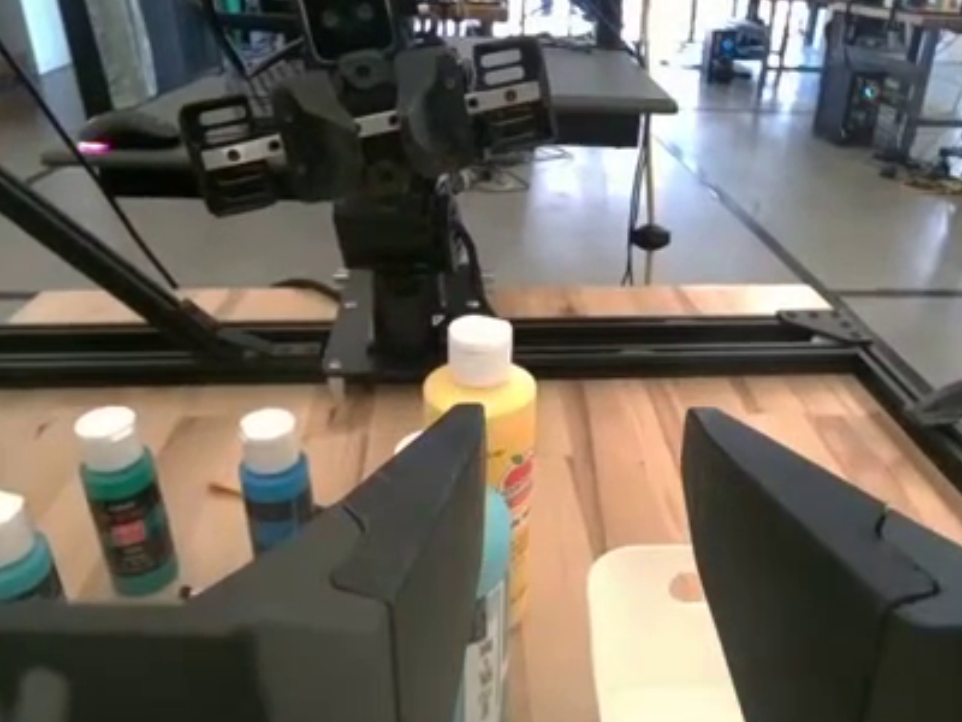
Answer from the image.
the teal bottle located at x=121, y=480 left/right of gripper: Left
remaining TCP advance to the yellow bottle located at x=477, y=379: 20.1 cm
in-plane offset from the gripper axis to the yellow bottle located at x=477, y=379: Left by 3.0 cm, down by 7.1 cm
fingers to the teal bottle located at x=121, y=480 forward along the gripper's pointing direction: 23.2 cm
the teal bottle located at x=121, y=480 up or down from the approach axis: Down
